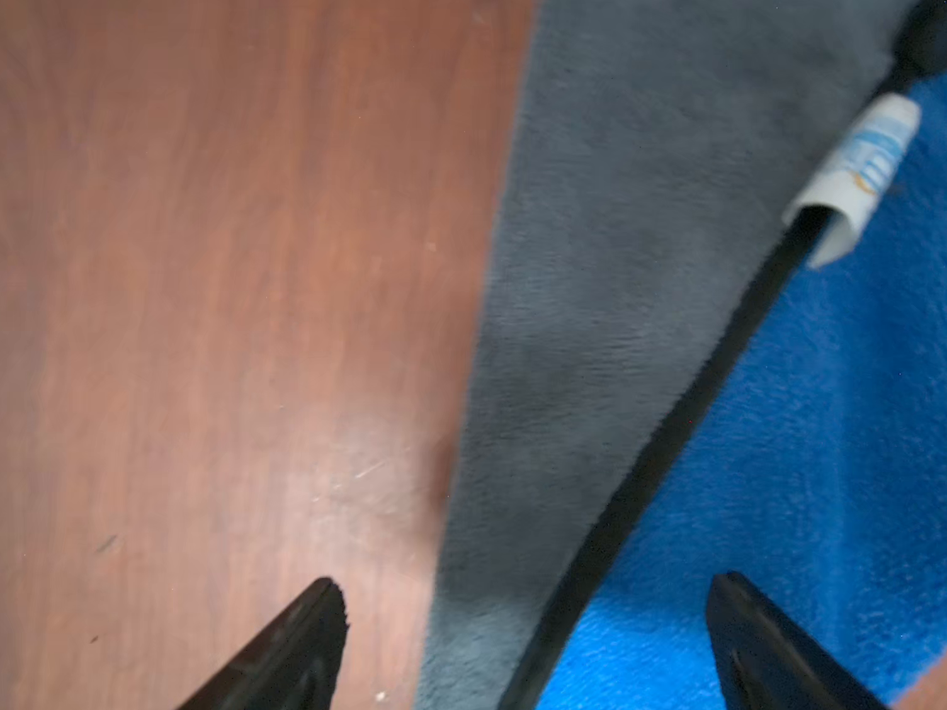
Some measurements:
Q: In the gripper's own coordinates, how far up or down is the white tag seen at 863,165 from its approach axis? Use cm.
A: up by 8.2
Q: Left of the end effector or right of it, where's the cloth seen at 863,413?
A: right
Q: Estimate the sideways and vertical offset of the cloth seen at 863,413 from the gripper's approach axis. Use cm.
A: right by 8.8 and up by 2.5
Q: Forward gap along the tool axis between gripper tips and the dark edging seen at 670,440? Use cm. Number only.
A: 3.4
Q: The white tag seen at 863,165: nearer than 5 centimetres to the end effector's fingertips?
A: No.
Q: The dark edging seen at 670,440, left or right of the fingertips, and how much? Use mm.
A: right by 36
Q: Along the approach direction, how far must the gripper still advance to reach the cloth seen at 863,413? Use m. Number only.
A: 0.035
